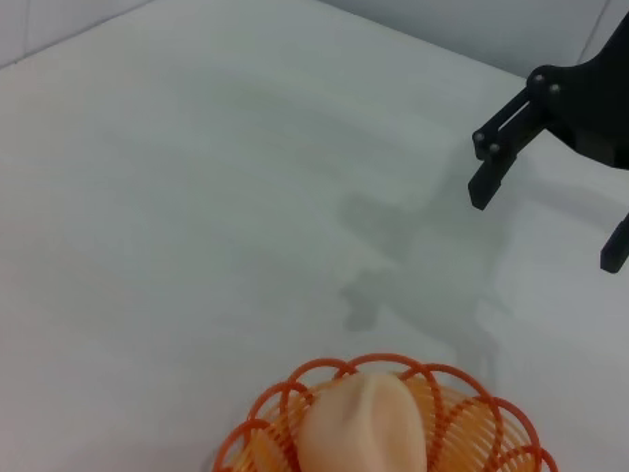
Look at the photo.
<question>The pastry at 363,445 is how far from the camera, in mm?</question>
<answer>Roughly 329 millimeters from the viewpoint.</answer>
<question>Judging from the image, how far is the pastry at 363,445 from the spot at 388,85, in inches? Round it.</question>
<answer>Just about 20 inches.</answer>
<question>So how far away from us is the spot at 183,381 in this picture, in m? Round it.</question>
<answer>Roughly 0.41 meters.</answer>
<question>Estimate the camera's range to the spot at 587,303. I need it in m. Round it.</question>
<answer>Somewhere near 0.56 meters.</answer>
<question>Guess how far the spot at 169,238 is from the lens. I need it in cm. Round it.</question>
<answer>It's about 50 centimeters away.</answer>
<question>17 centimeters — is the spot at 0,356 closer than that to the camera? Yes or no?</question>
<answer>no</answer>
